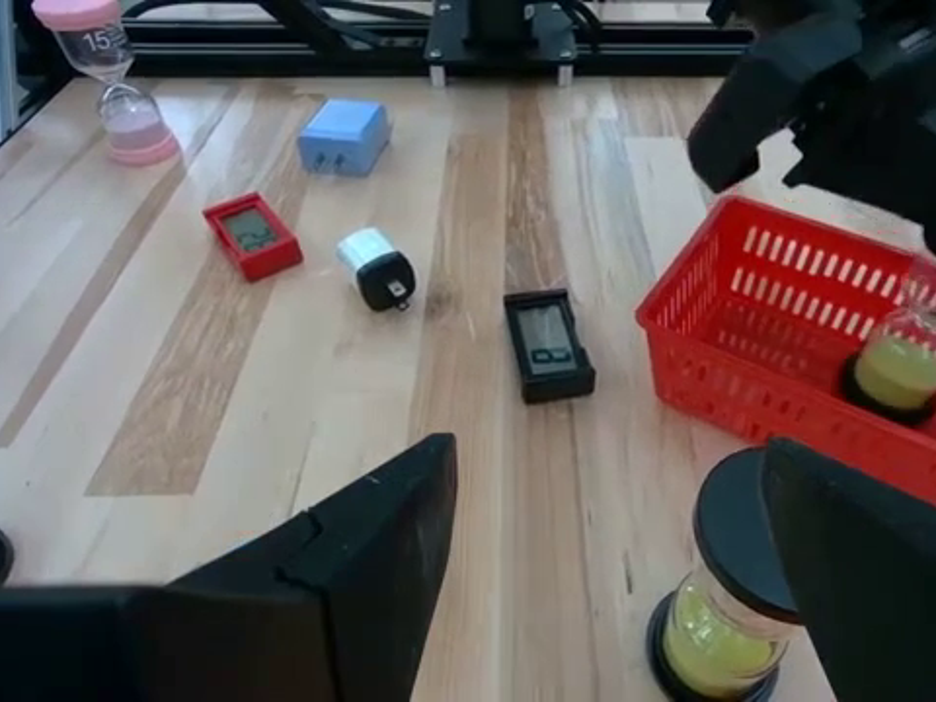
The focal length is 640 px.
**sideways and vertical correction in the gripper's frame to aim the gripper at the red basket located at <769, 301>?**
108 millimeters to the right; 39 millimeters down

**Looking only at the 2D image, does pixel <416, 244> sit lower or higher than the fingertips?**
higher

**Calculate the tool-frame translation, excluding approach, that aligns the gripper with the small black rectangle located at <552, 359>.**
10 millimeters to the left; 56 millimeters down

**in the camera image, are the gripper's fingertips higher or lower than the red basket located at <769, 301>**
lower

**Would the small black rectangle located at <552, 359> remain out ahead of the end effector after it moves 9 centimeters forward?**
yes

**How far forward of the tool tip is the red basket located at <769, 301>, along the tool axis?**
about 237 millimeters

